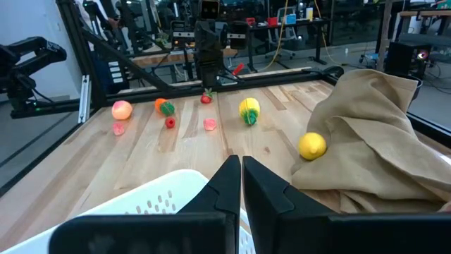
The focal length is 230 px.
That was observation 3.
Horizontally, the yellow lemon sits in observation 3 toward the right.
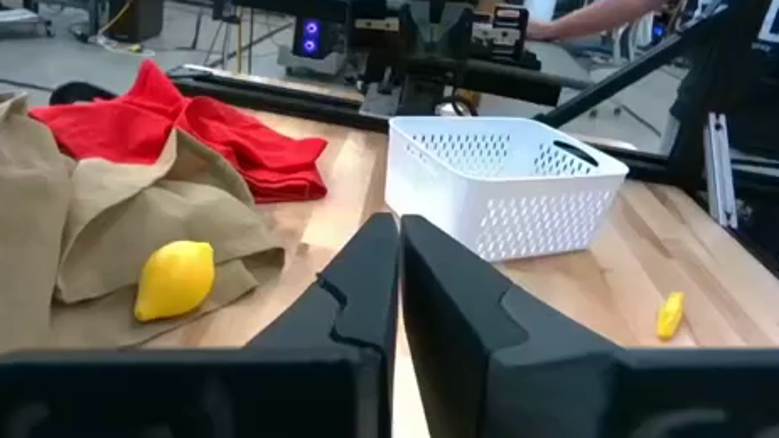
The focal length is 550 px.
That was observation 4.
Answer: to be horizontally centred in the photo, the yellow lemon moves right.
